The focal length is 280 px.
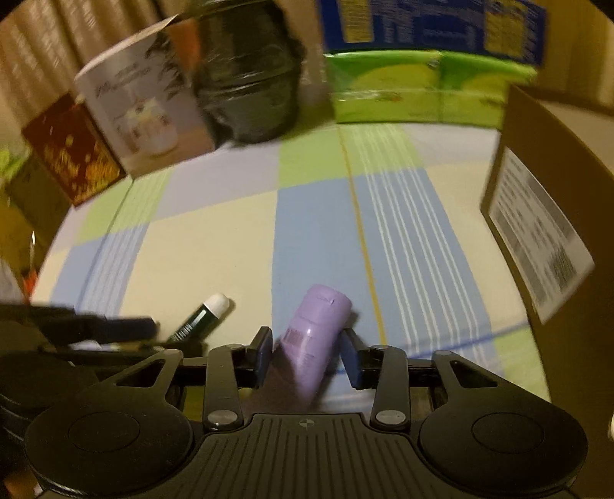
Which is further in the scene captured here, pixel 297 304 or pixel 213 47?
pixel 213 47

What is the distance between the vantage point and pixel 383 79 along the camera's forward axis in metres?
0.25

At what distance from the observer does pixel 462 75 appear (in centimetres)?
22.6

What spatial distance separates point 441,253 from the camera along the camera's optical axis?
0.19 meters

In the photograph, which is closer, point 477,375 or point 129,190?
point 477,375

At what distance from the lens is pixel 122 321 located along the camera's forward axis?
6.24 inches

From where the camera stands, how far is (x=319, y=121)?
1.051ft

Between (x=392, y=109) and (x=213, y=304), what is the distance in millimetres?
274

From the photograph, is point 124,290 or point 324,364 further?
point 124,290

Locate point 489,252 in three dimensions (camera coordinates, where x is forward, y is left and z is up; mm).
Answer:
(183, -136, 10)

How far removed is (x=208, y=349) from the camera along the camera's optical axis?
17.9cm

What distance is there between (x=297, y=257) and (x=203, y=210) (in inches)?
4.55

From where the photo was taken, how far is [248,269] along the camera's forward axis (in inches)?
8.33

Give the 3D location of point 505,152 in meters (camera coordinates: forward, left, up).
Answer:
(0.145, -0.131, 0.075)

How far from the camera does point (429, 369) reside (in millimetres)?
84

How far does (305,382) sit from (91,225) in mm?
340

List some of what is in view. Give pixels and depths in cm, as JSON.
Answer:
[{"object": "purple tube", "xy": [318, 330], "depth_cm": 12.8}]

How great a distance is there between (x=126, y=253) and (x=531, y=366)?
0.35 m
